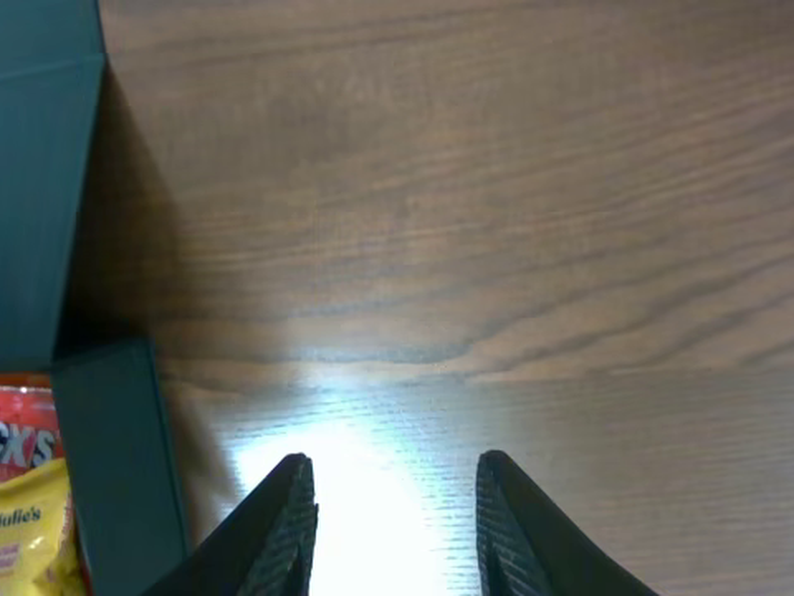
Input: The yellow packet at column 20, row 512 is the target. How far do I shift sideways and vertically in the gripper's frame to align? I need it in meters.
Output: left: 0.185 meters / down: 0.138 meters
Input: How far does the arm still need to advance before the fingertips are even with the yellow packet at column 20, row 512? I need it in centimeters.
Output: 12.4 centimeters
